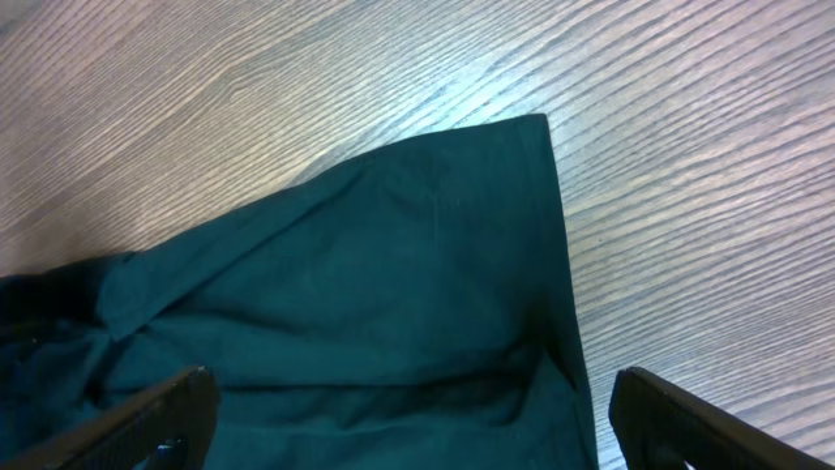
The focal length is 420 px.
Question: How far to go forward till I'm level with the fabric located at column 367, row 300?
Answer: 8.0 inches

Question: How far do the fingertips need to slide left or right to match up with the fabric located at column 367, row 300?
Answer: 1.5 inches to the left

